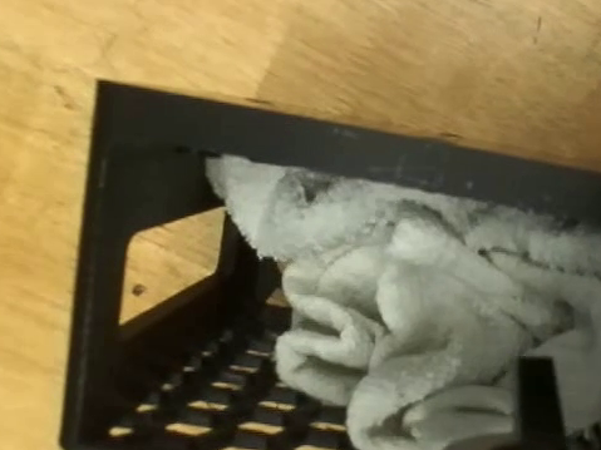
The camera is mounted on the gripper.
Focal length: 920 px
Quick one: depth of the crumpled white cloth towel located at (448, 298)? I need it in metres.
0.192 m

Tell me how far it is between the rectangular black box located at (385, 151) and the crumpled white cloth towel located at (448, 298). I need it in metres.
0.034 m

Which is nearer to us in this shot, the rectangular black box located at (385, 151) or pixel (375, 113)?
The rectangular black box located at (385, 151)

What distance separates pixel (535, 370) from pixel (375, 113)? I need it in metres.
0.176 m

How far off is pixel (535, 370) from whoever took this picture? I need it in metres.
0.152 m

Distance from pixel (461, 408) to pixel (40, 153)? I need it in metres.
0.208 m

